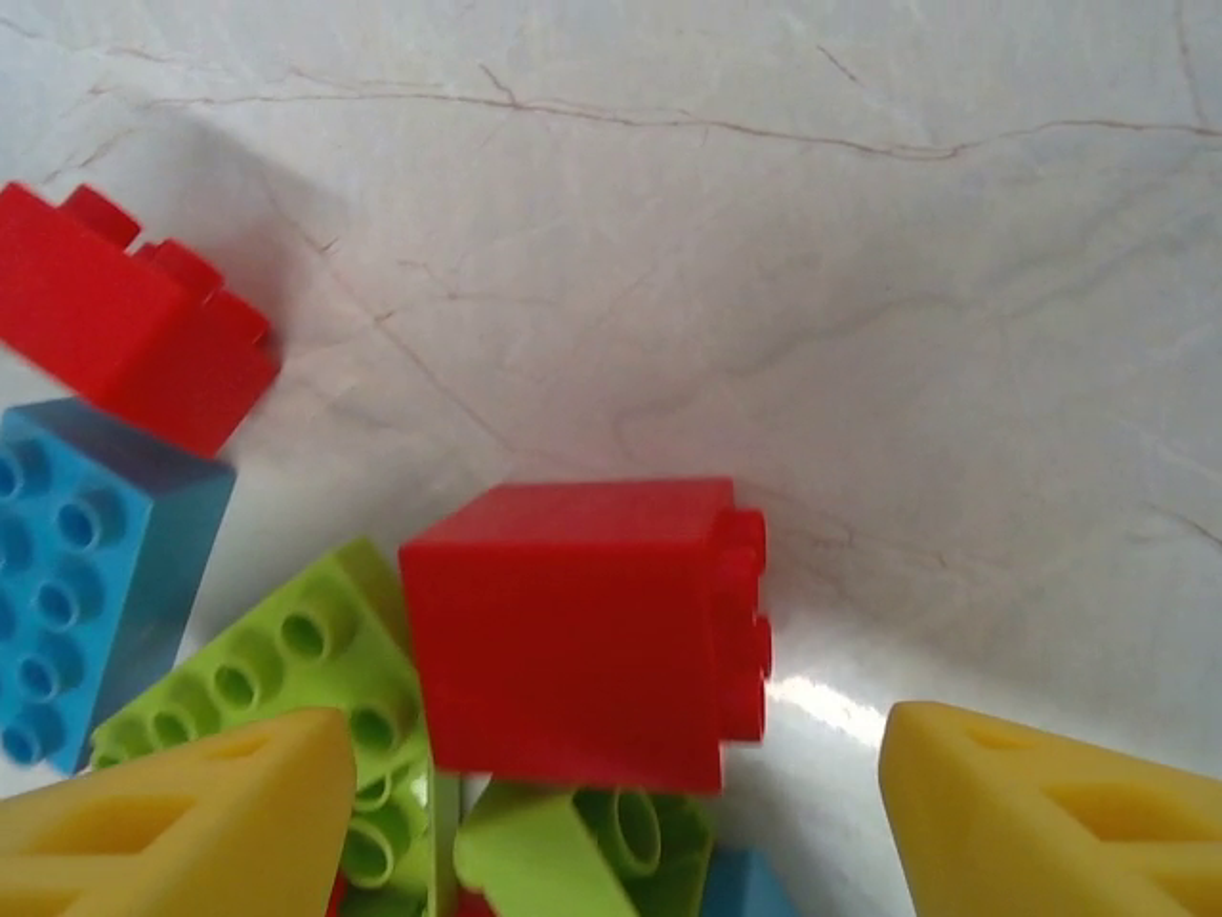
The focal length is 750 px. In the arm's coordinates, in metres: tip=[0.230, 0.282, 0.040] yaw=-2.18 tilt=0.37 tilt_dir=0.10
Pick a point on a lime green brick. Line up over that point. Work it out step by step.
Lime green brick: pixel (541, 851)
Where the gripper would land: (614, 744)
Offset right in the image ≈ -0.009 m
Offset up in the image ≈ -0.016 m
Image right, in the arm's axes = (cos(yaw), sin(yaw)) = (cos(-2.18), sin(-2.18)) = (-0.572, -0.820)
Image up, in the arm's axes = (-sin(yaw), cos(yaw)) = (0.820, -0.572)
Move = offset right × image right + offset up × image up = -0.009 × (-0.572, -0.820) + (-0.016) × (0.820, -0.572) = (-0.008, 0.017) m
Goal = tip + move = (0.230, 0.282) + (-0.008, 0.017) = (0.222, 0.299) m
Length of the move = √((-0.008)² + 0.017²) = 0.019 m
Lined up already (within 0.02 m)? 0.019 < 0.02, so yes
